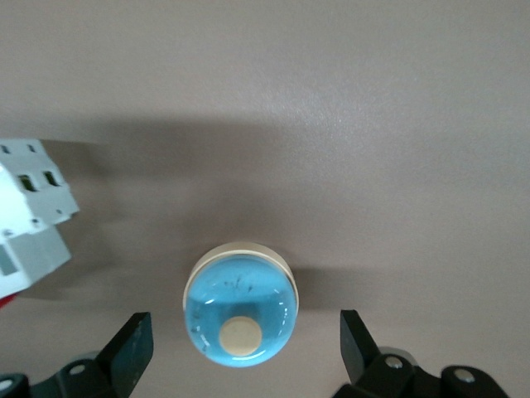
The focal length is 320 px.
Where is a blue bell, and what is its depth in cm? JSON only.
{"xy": [240, 308], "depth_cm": 15.4}
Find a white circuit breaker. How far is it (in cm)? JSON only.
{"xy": [29, 215], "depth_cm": 14.0}
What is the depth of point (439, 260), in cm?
19.2
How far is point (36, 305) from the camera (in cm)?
18.4
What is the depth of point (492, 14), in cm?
16.8
